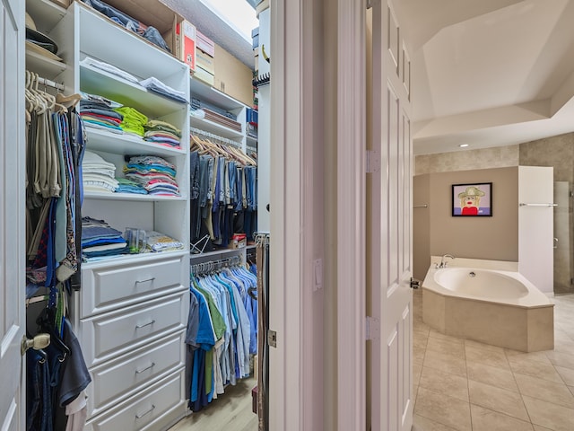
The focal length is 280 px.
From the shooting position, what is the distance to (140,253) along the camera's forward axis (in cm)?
162

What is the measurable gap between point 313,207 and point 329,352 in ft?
1.73

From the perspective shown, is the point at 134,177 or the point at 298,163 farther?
the point at 134,177

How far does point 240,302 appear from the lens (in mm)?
2070

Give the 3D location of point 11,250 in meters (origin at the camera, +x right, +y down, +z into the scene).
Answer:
(-0.65, 0.08, 0.65)

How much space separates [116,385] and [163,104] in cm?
165

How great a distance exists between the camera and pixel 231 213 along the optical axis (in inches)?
86.7

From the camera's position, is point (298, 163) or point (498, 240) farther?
point (498, 240)

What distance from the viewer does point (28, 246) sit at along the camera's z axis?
1.12m

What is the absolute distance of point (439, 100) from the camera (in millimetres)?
3170

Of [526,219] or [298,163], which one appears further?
[526,219]

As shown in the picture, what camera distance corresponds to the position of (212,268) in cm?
223

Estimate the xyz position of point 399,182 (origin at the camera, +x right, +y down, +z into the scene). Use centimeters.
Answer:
(54, -16, 132)

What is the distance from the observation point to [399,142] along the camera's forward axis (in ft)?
4.33

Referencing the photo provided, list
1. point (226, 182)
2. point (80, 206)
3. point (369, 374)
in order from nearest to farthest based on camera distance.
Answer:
1. point (369, 374)
2. point (80, 206)
3. point (226, 182)

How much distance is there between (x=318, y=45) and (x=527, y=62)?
2.51 m

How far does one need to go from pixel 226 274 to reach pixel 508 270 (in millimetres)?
4029

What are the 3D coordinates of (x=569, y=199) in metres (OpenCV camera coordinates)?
(4.23, -0.24, 4.15)

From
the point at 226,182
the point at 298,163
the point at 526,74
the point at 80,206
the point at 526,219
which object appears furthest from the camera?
the point at 526,219

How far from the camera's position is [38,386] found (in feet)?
3.57

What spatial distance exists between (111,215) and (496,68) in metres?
3.36

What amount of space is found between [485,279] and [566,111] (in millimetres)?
2153

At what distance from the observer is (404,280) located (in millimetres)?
1421
